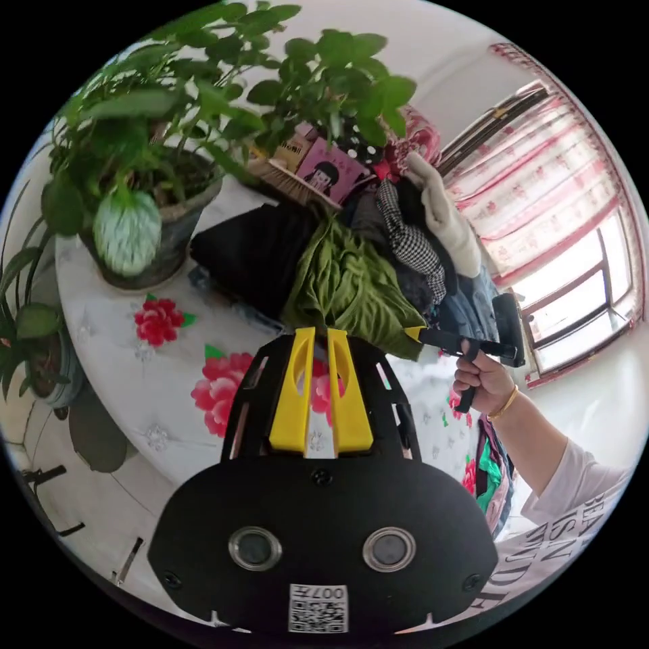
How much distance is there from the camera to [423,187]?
0.390 m

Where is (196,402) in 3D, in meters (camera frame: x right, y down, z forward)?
(-0.178, 0.099, 0.213)

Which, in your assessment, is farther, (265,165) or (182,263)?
(265,165)

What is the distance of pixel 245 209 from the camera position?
398 mm

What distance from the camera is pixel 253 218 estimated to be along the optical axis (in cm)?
24.0

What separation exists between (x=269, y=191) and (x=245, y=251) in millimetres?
373

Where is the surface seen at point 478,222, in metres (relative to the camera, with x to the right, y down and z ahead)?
(1.270, -0.902, 1.130)

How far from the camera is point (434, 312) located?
26.31 inches

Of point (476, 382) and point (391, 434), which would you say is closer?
point (391, 434)

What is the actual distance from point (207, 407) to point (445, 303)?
744 millimetres

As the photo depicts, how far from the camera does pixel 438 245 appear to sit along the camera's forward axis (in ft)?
1.335

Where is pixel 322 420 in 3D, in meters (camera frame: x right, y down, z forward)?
(-0.008, 0.155, 0.305)

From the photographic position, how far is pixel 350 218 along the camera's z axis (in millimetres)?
499

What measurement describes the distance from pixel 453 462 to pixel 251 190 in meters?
1.069

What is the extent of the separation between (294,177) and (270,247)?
442 mm

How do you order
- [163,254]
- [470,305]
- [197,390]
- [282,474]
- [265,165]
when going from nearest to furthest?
[282,474] → [163,254] → [197,390] → [265,165] → [470,305]

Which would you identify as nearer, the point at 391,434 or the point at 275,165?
the point at 391,434

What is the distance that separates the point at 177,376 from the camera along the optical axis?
0.695 feet

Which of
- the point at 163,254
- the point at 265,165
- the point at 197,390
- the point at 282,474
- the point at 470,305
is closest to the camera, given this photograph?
the point at 282,474

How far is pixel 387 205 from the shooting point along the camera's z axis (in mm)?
443

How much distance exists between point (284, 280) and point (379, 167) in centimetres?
68.7

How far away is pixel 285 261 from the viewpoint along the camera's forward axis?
0.745 ft

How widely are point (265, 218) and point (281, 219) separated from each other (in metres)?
0.025
